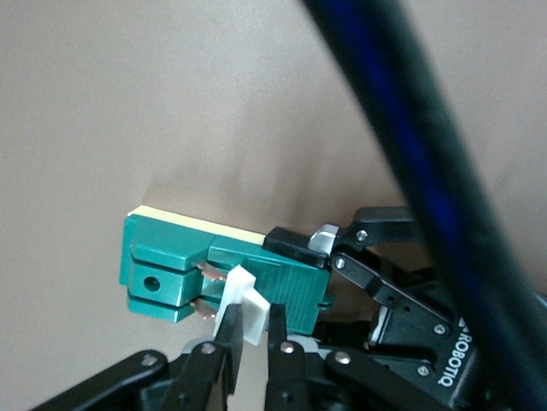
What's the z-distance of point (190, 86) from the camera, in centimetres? 18.1 centimetres.
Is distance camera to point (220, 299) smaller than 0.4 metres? Yep.
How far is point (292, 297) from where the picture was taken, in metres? 0.177 metres.
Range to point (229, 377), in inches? 5.1 inches.
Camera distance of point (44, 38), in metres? 0.180 metres.
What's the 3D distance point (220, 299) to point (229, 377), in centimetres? 5.2 centimetres.
